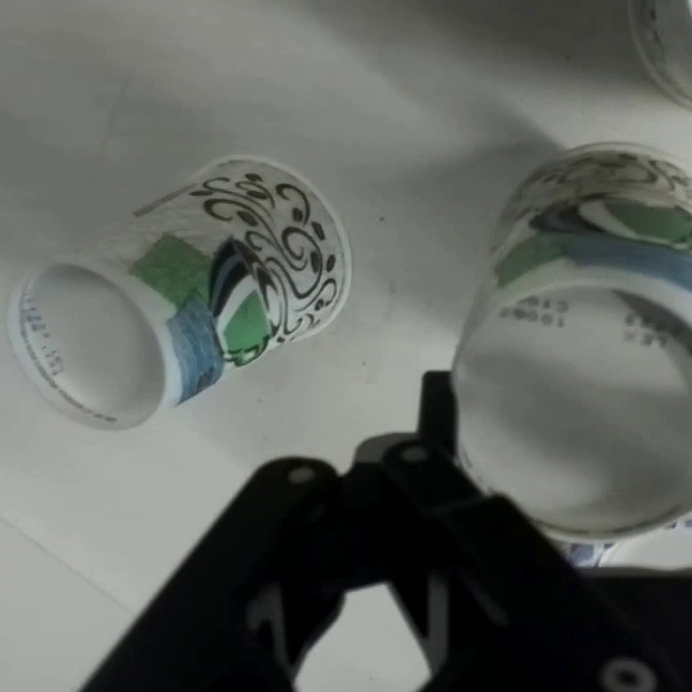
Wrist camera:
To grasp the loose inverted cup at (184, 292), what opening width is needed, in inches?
I'd say 2.4 in.
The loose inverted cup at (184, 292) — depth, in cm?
Approximately 22.6 cm.
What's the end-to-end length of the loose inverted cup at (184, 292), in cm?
12.9 cm end to end.
